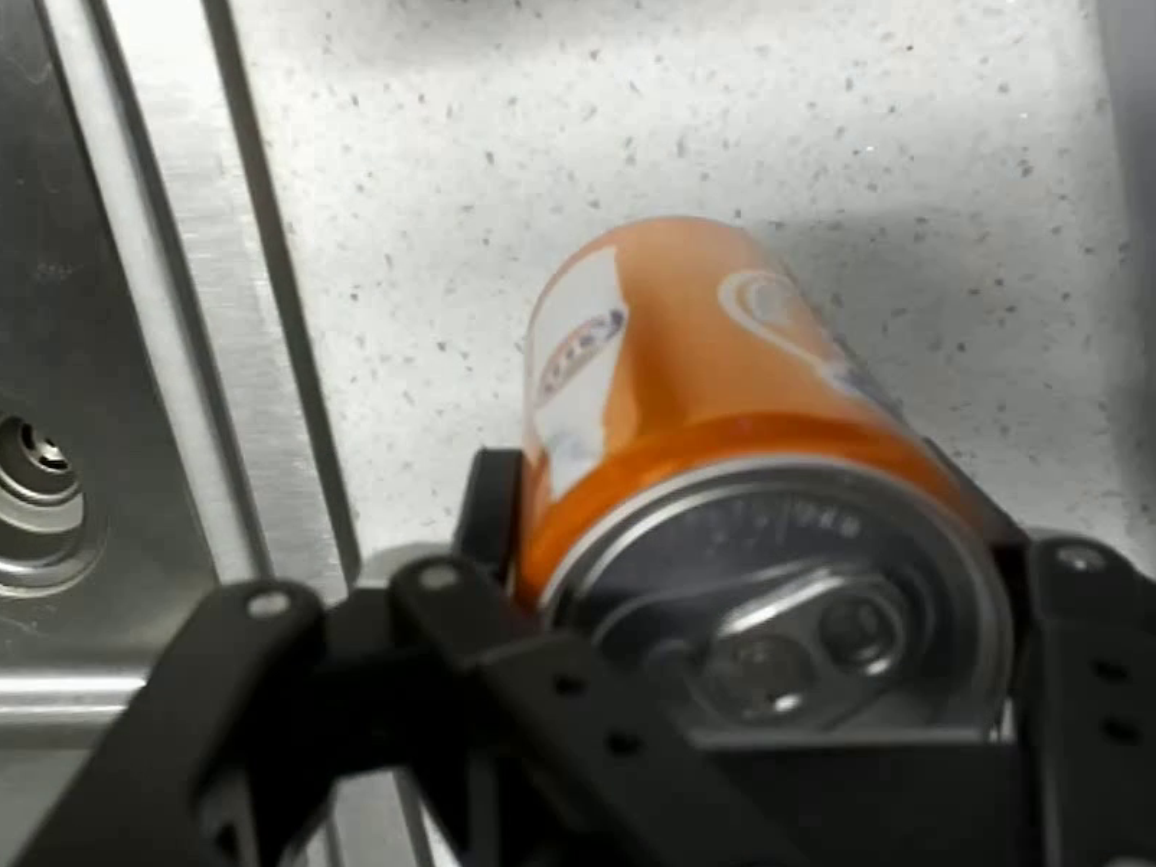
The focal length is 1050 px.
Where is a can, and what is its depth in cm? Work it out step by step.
Location: (751, 527)
Edges: (523, 477), (957, 477)
Size in pixels = 957 − 523 = 434 px
Real size ≈ 5.5 cm
Depth = focal length × real size / size in pixels = 1050 × 5.5 / 434 = 13.3 cm
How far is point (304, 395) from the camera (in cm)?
29.9
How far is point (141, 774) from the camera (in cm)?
9.0
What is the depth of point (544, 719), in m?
0.089
